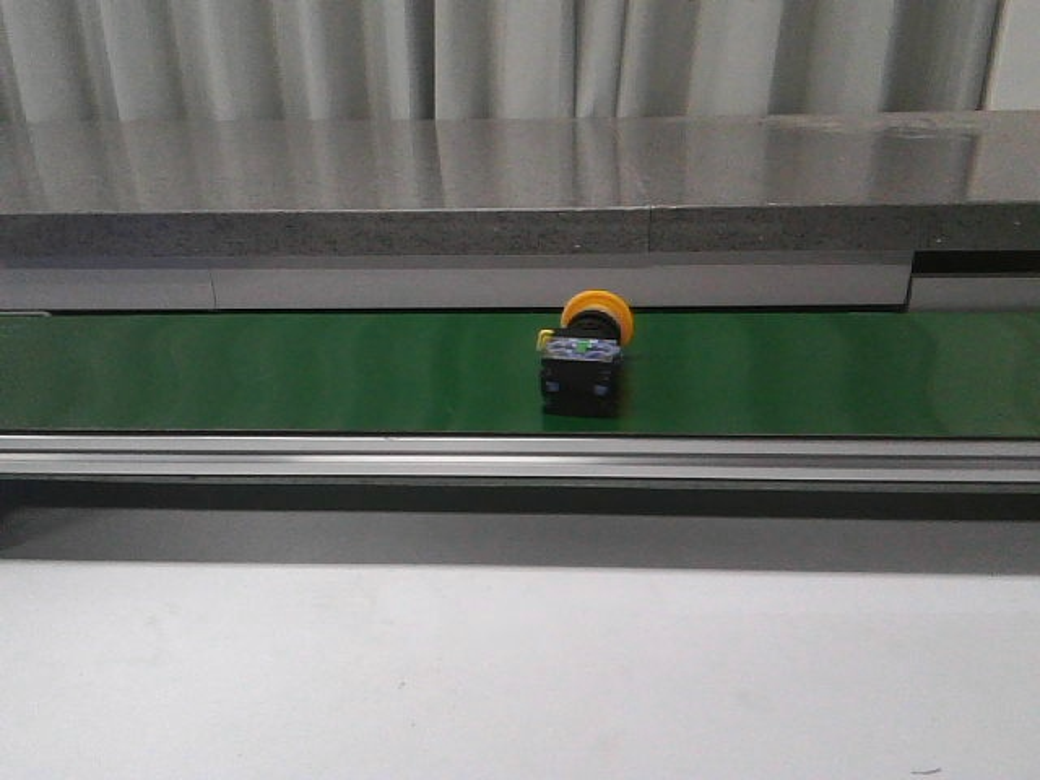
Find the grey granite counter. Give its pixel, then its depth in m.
(72, 189), 1.301 m
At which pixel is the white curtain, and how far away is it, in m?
(62, 60), 1.254 m
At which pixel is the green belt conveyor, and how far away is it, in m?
(449, 395), 0.391 m
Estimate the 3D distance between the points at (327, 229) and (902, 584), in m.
0.49
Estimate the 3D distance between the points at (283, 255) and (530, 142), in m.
0.66
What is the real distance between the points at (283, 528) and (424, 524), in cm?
7.2
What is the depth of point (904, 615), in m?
0.34
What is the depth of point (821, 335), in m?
0.45
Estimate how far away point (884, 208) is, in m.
0.64
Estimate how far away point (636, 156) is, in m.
1.24
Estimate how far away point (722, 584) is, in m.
0.36
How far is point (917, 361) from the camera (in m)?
0.41
